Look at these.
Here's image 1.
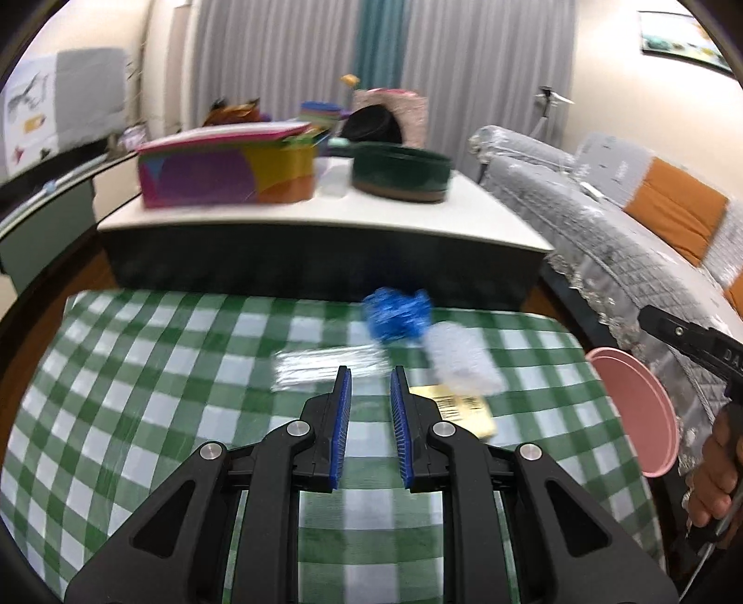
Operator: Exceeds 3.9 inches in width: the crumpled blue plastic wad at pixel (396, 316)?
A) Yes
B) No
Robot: B
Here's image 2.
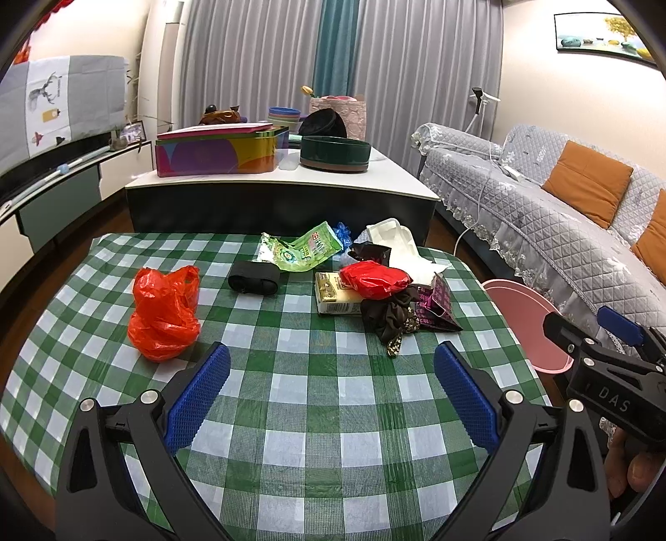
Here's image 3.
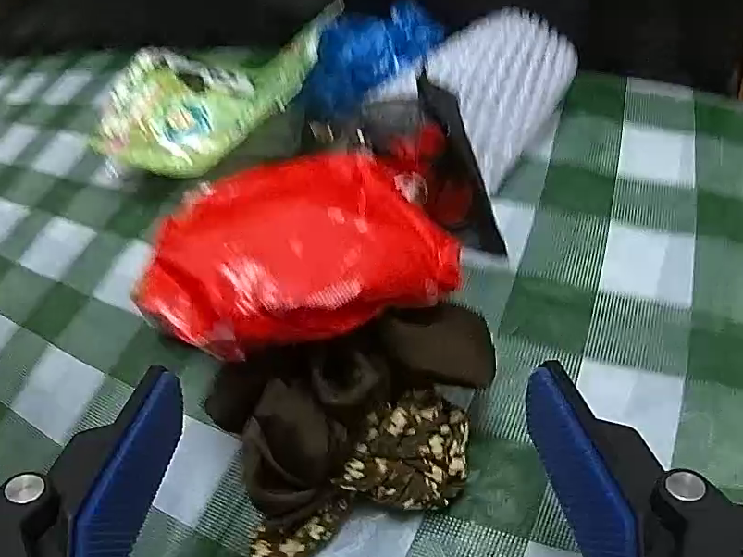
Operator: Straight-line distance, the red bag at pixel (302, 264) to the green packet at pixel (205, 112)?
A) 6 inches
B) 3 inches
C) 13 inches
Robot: A
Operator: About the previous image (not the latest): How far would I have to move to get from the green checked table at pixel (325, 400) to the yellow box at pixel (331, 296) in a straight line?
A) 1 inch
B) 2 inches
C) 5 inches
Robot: C
